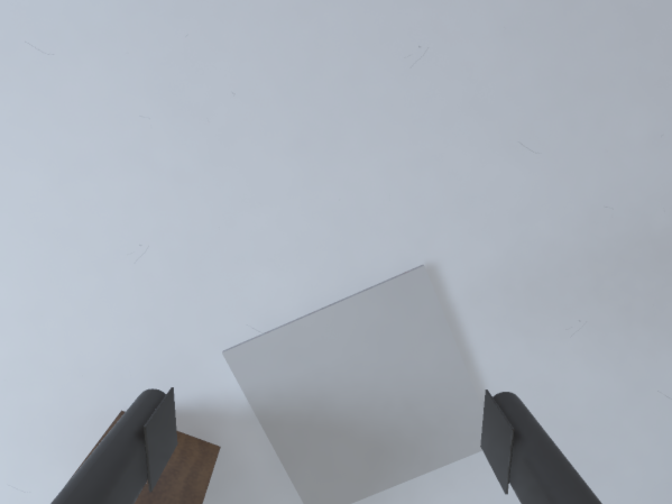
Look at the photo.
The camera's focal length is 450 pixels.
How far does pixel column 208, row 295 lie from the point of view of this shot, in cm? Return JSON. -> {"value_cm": 22.0}
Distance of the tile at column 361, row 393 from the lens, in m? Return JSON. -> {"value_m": 0.232}
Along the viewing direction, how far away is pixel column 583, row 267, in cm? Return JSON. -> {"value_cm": 22.6}
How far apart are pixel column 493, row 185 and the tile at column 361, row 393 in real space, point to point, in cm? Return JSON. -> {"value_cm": 12.1}
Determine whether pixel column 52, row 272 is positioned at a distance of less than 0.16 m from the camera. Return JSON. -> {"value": false}
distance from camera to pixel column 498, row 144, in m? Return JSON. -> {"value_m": 0.211}
